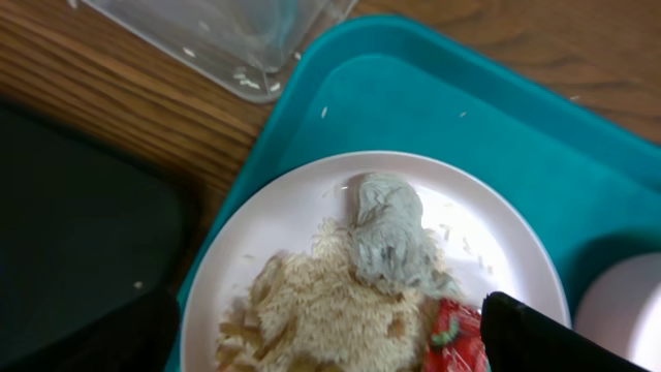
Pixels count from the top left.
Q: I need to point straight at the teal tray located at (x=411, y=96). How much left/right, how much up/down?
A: 4.5 cm right, 3.5 cm up
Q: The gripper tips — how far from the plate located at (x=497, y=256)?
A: ~12.1 cm
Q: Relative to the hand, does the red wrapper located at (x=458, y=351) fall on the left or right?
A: Right
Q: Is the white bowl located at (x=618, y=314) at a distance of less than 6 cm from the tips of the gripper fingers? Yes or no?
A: No
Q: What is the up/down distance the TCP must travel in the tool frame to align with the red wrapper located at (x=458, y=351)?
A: 5.8 cm down
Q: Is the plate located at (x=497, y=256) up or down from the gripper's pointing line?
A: Down
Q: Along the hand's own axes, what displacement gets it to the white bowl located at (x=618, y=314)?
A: 13.1 cm right, 4.6 cm down, 4.0 cm forward
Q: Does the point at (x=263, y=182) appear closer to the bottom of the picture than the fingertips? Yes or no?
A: No
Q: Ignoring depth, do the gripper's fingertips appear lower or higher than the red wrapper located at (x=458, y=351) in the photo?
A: Higher
